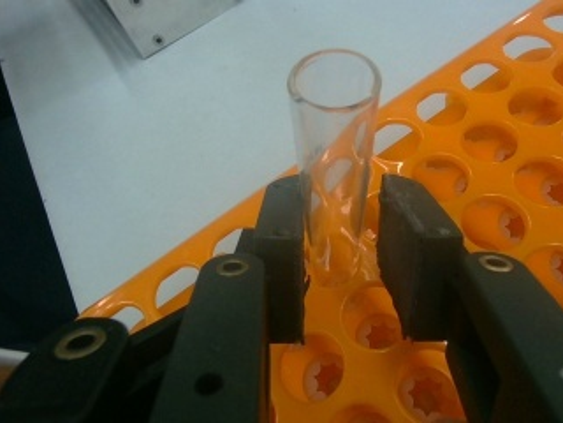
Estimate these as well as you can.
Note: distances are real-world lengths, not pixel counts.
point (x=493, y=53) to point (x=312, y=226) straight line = 4.5 inches.
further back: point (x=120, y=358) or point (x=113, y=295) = Point (x=113, y=295).
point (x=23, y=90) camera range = 12.5 inches.
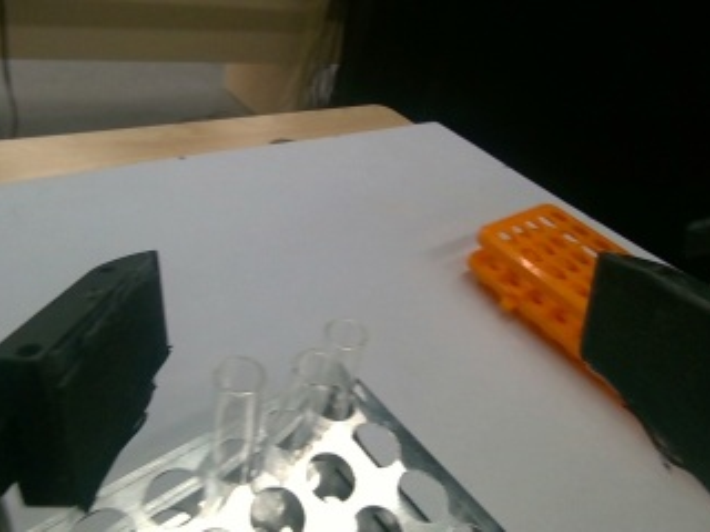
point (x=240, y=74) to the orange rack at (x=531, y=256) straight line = 82.9 inches.
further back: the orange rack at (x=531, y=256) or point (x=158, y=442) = The orange rack at (x=531, y=256).
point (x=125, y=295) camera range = 3.0 inches.
